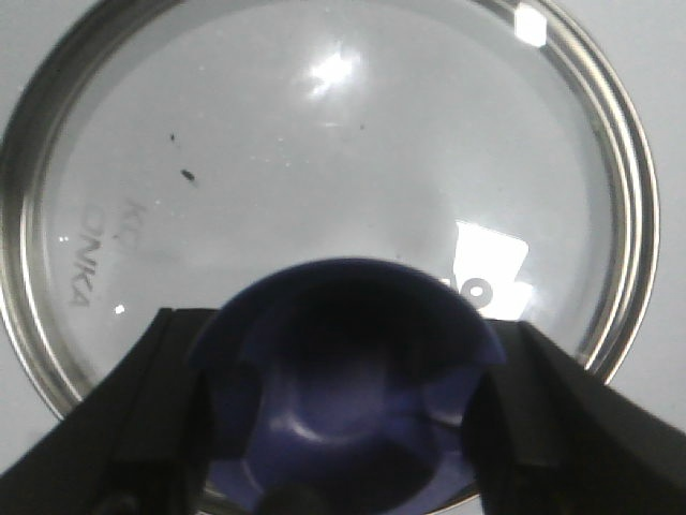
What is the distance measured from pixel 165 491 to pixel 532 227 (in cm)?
11.7

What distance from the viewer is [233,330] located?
92 millimetres

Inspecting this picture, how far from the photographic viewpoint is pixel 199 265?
149mm

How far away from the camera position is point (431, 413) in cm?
10.0

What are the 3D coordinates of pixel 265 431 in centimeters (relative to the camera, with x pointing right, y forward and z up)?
(-1.5, 10.0, -3.7)

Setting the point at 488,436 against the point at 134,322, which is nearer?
the point at 488,436

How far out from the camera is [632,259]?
0.15m

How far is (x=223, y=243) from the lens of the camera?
0.484 feet

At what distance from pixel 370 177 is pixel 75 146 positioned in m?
0.08

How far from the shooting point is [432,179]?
0.14m

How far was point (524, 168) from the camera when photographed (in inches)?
5.74

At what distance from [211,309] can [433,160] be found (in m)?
0.07

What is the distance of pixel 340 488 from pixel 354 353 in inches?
0.97

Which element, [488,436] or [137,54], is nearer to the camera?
[488,436]

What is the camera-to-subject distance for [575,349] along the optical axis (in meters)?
0.17

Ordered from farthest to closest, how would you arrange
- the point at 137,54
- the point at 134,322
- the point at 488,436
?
the point at 134,322 → the point at 137,54 → the point at 488,436

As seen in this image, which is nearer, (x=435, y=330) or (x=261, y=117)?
(x=435, y=330)

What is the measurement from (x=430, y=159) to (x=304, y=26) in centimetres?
4.7

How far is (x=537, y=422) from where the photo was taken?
84mm

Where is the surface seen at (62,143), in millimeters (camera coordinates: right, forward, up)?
(-72, 136, 23)

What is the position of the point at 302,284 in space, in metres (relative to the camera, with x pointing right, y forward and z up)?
(-0.007, 0.092, -0.009)

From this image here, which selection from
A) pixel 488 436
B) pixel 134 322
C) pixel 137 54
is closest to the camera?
pixel 488 436

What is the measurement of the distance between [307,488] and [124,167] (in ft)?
0.33
